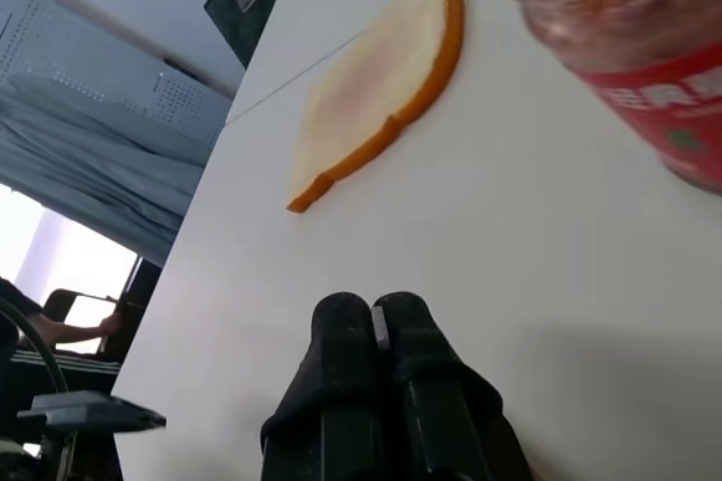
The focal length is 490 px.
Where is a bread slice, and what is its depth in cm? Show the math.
Pixel: (397, 67)
Opposite edges: (293, 175), (462, 2)
Size in the image = √((462 − 293)² + (175 − 2)²) = 242 px
Actual size ≈ 14.0 cm
Distance from the camera = focal length × actual size ÷ size in the image = 490 × 14.0 ÷ 242 = 28.3 cm
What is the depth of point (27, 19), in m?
1.209
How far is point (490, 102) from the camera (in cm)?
20.0
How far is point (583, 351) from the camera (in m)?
0.127
